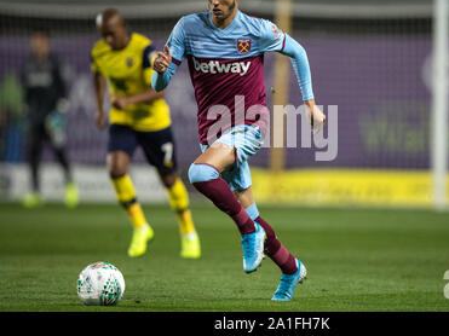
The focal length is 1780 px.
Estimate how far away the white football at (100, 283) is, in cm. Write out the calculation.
Edges: (76, 283), (125, 283)
True span ≈ 30.1 cm
Apparent span = 125 - 76 = 49 px
Depth = focal length · true span / apparent span = 1780 · 30.1 / 49 = 1093.4 cm
